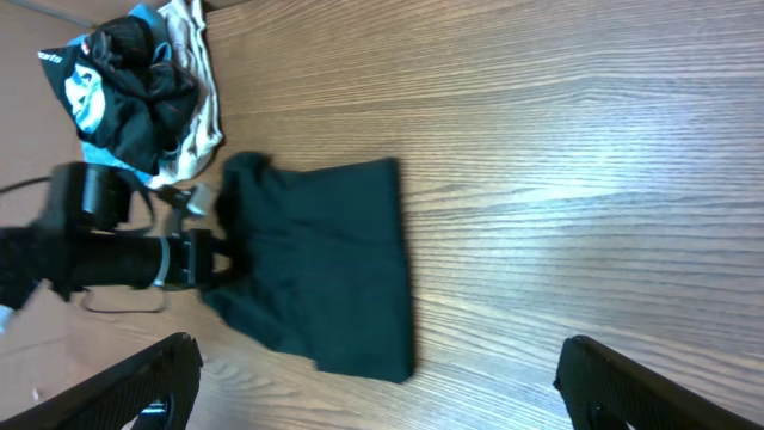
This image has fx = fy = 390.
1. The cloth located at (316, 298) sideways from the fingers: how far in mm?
left: 81 millimeters
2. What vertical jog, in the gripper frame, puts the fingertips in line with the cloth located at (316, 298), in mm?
down: 232 millimeters
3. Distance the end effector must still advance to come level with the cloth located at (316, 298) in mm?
333 millimeters
